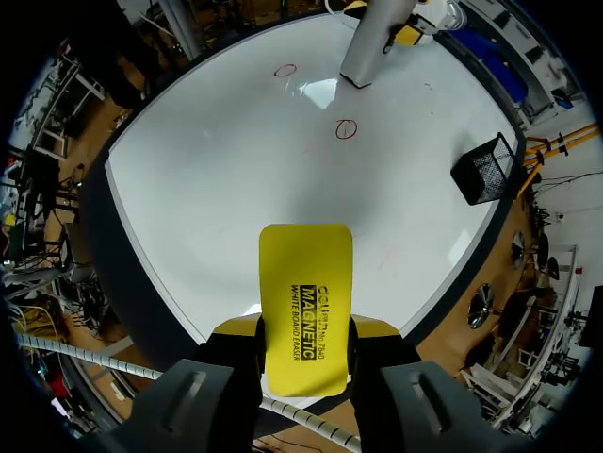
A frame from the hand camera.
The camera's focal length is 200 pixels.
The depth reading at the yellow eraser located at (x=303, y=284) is 10 cm.
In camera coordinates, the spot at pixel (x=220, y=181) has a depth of 23 cm.
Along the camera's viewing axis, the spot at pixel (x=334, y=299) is 9 cm out.
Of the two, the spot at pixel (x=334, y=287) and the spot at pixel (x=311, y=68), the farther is the spot at pixel (x=311, y=68).
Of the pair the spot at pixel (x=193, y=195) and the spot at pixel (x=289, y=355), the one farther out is the spot at pixel (x=193, y=195).
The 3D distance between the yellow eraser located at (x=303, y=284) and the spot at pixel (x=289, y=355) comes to 4 cm.
